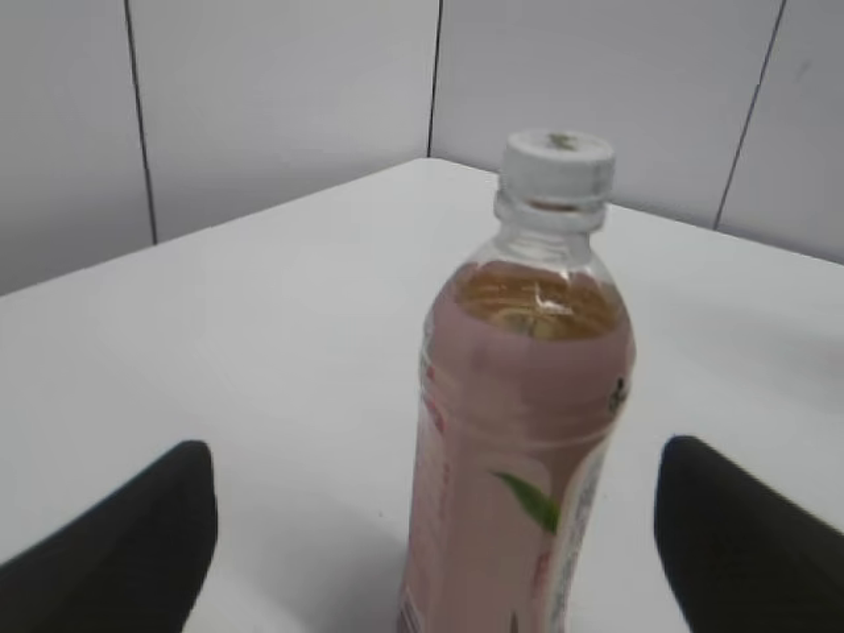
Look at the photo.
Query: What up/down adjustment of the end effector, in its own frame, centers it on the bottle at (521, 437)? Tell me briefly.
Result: Move 0.9 in down.
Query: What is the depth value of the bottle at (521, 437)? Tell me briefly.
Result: Approximately 7.0 in.
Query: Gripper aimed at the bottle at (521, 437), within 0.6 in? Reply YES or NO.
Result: NO
